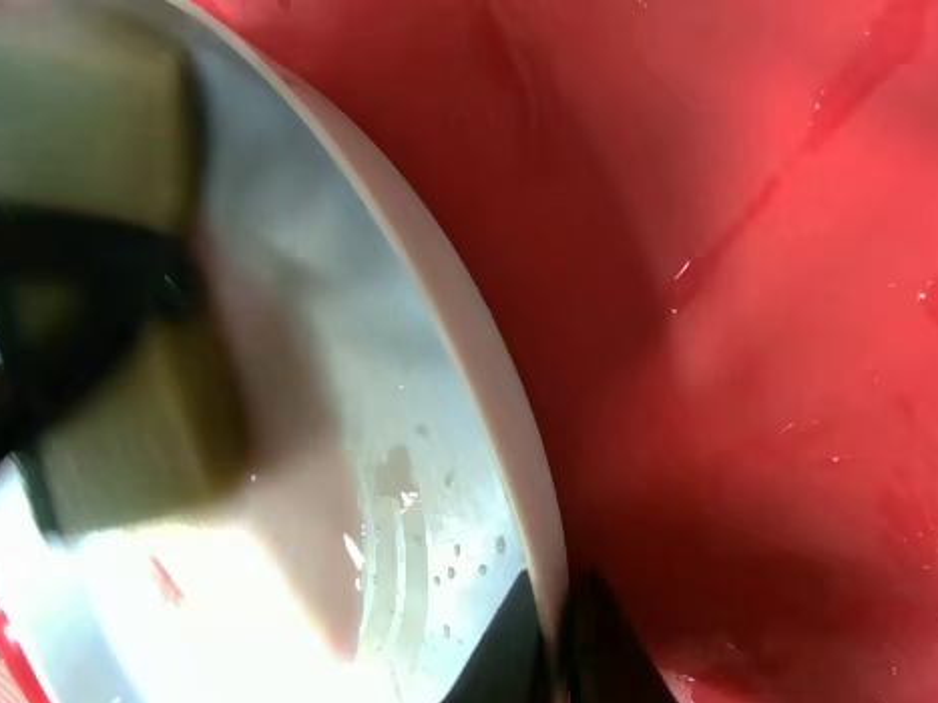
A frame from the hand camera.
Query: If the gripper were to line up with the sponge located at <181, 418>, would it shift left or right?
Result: left
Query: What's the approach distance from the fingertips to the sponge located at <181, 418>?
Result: approx. 27 millimetres
